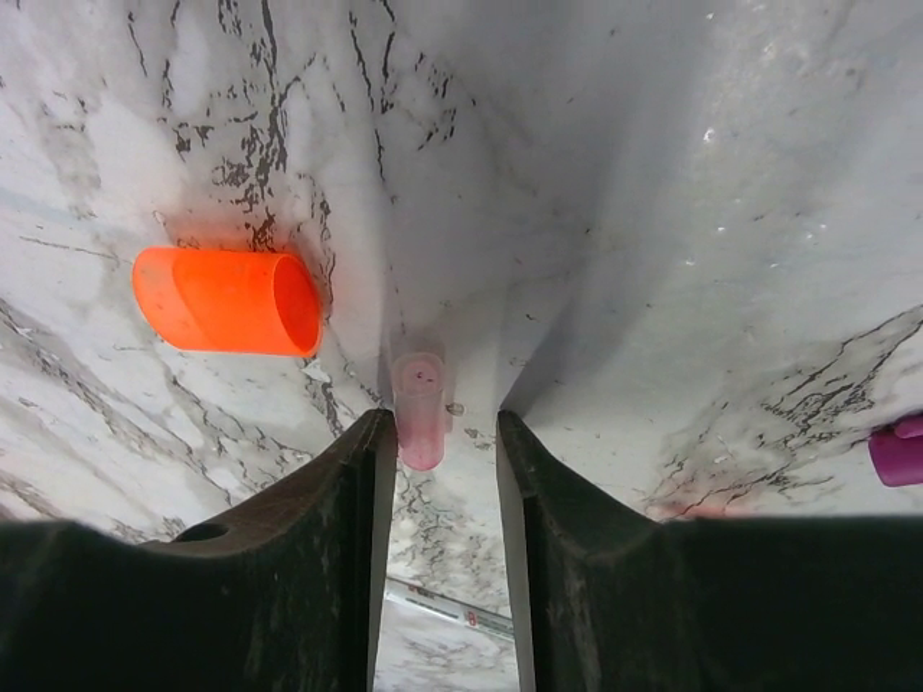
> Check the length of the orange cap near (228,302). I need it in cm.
~3.6 cm
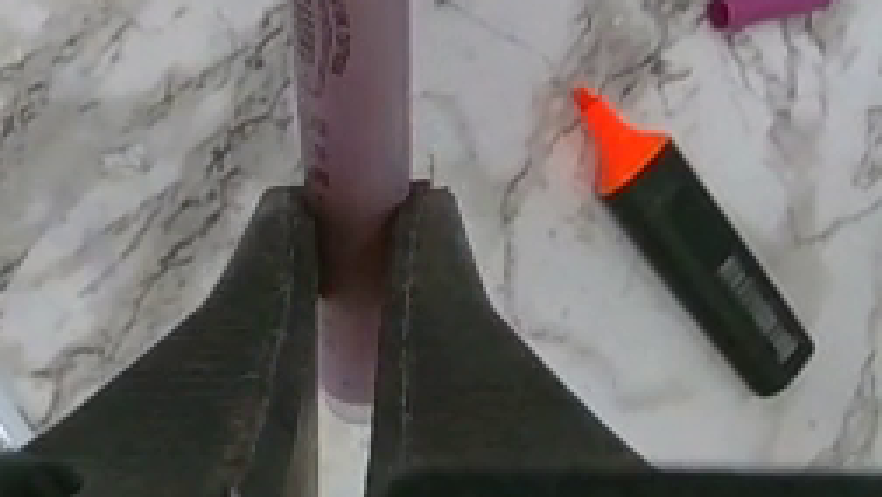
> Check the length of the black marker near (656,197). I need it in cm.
~9.7 cm
